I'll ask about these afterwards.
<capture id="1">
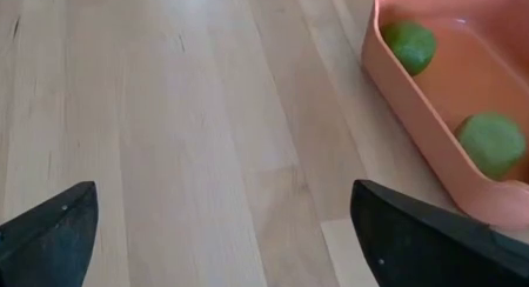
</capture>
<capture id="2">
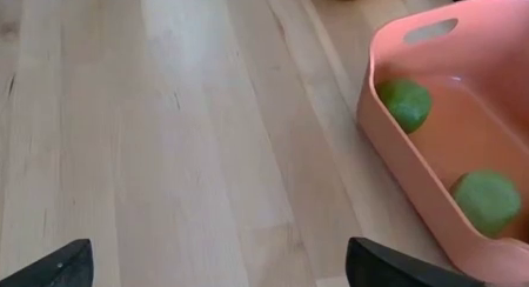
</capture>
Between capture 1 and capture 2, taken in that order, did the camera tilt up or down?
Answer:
up
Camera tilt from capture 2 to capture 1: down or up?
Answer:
down
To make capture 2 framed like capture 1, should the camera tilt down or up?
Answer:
down
